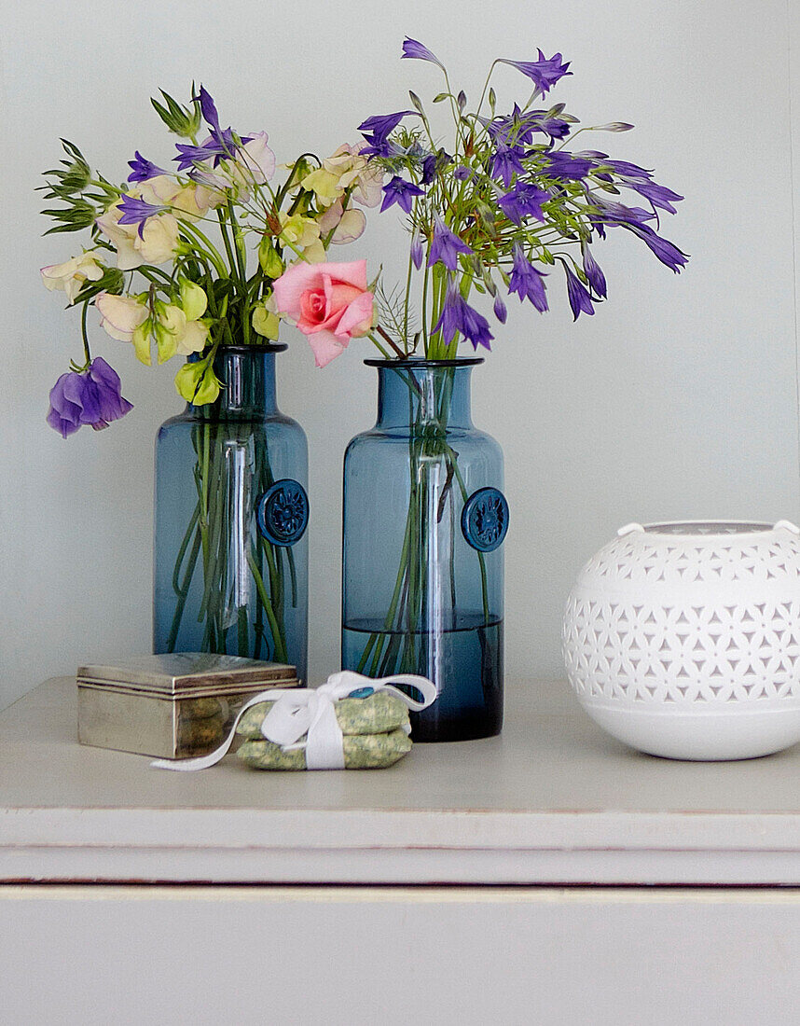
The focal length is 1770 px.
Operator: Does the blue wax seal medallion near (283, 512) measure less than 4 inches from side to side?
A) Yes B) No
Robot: A) Yes
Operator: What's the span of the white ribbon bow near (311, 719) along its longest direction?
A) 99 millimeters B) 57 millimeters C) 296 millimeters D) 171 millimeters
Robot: D) 171 millimeters
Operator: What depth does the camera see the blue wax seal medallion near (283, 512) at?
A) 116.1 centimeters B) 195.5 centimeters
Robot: A) 116.1 centimeters
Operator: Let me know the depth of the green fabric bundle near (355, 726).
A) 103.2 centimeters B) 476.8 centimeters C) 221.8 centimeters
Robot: A) 103.2 centimeters
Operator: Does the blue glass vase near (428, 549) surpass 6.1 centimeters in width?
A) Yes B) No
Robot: A) Yes
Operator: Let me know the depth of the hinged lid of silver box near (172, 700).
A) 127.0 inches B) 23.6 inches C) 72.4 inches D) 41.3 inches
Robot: D) 41.3 inches
